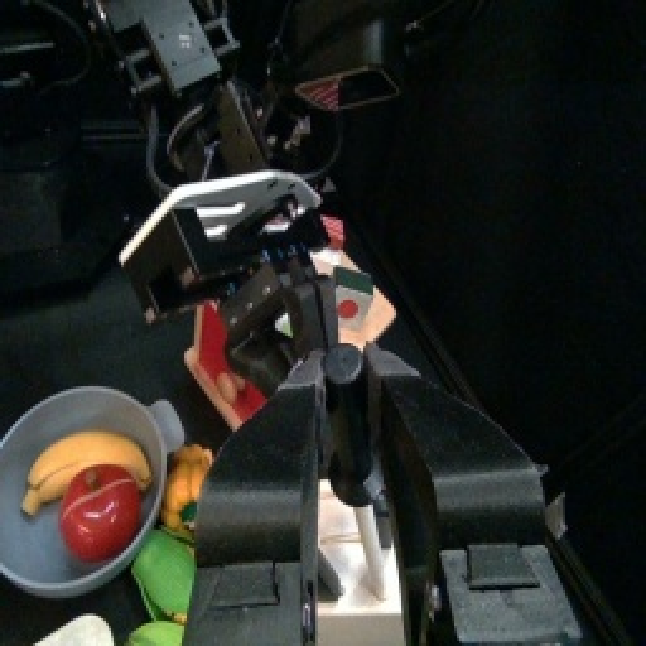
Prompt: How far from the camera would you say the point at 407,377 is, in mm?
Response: 113

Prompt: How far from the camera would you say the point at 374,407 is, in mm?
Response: 128

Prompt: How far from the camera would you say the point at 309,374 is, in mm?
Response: 121

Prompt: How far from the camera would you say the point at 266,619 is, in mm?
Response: 67

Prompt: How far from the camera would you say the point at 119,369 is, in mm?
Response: 382

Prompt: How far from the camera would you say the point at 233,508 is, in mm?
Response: 72

